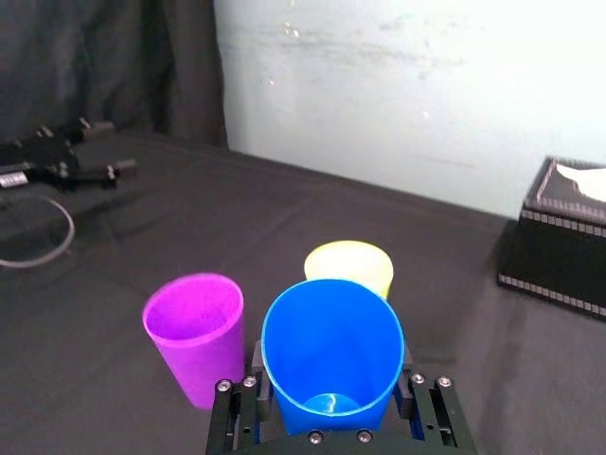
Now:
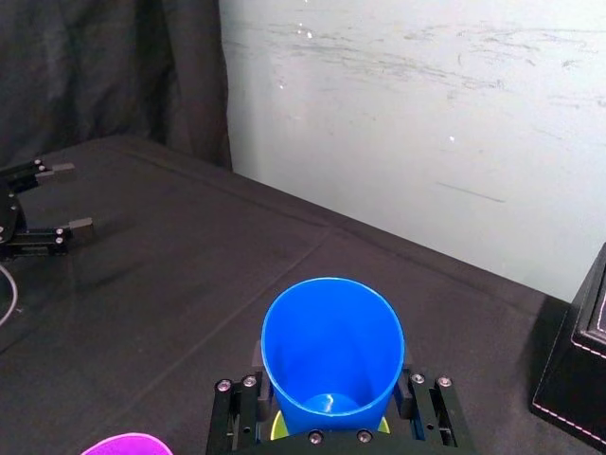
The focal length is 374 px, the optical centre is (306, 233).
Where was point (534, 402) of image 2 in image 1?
[500, 274]
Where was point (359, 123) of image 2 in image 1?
[344, 108]
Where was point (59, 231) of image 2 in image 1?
[109, 169]
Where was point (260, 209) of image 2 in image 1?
[264, 175]
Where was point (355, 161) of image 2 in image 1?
[342, 144]
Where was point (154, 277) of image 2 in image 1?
[179, 224]
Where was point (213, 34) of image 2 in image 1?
[210, 35]
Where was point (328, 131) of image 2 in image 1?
[316, 118]
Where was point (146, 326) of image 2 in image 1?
[178, 255]
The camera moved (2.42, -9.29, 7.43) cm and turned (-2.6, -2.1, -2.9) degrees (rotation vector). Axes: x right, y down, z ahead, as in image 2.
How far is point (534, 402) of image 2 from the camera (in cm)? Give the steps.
Match in image 1: (500, 274)
Lens distortion: small
Corrected for the turn = (500, 274) rotated by (2.6, 2.1, 2.9) degrees = (515, 268)
Shift in y = 268 - 402 = -134 px
Pixels from centre = 268 - 233 = 35 px
Depth = (focal length * move down - pixels from centre * move ahead) / shift = (374 * (-9.29) - 35 * 7.43) / (-134) = (-3474.46 - 260.05) / (-134) = -3734.51 / (-134) = 27.9 cm
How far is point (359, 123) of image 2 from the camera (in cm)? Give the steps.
Match in image 1: (344, 108)
Lens distortion: small
Corrected for the turn = (344, 108) rotated by (2.6, 2.1, 2.9) degrees = (366, 91)
Shift in y = 91 - 123 = -32 px
Pixels from centre = 91 - 233 = -142 px
Depth = (focal length * move down - pixels from centre * move ahead) / shift = (374 * (-9.29) - (-142) * 7.43) / (-32) = (-3474.46 - (-1055.06)) / (-32) = -2419.4 / (-32) = 75.6 cm
